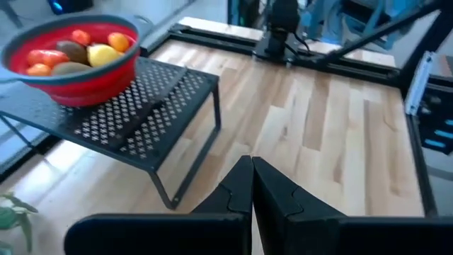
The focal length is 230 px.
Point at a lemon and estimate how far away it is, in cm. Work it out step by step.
Location: (102, 54)
Endpoints: (88, 58), (115, 50)
Apparent span = √((115 - 88)² + (58 - 50)²) = 28 px
Real span ≈ 3.9 cm
Depth = focal length × real span / apparent span = 230 × 3.9 / 28 = 32.0 cm
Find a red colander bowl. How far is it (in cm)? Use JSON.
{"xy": [83, 88], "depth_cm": 31.4}
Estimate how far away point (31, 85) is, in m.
0.300
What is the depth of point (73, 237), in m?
0.035
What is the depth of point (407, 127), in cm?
53.3
